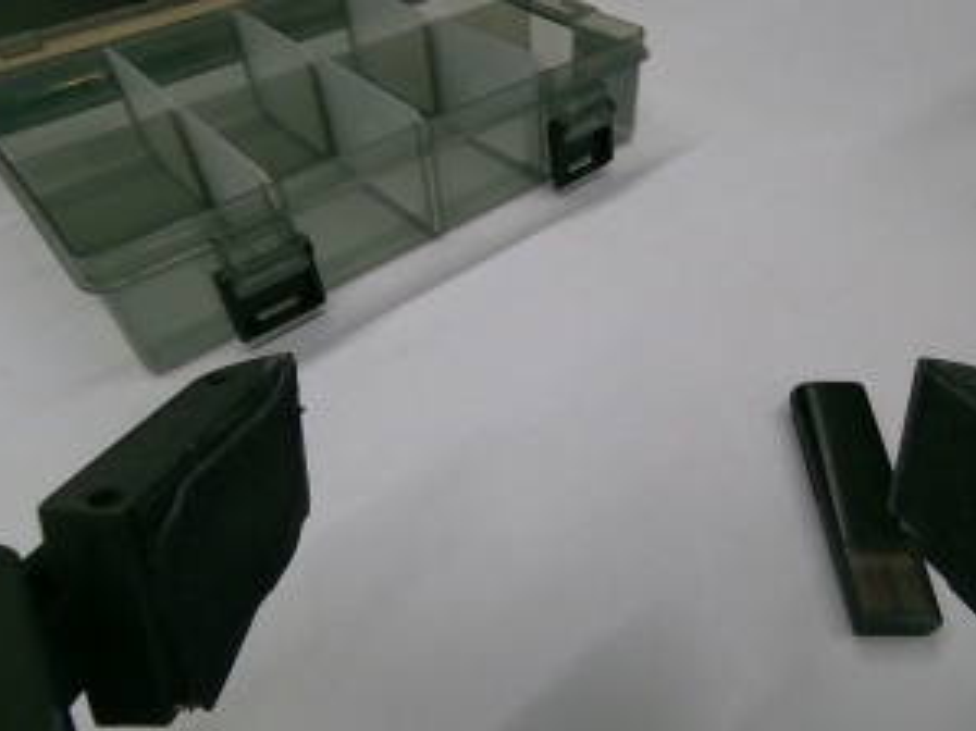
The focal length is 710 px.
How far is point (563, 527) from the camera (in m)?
0.159
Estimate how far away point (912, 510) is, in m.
0.092
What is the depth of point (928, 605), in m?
0.137
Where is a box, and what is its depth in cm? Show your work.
Location: (161, 112)
Opposite edges: (33, 220), (644, 53)
Size in the image = sqrt((644 - 33)**2 + (220 - 53)**2) = 633 px
Actual size ~ 19.3 cm
Depth = focal length * actual size / size in the image = 710 * 19.3 / 633 = 21.6 cm
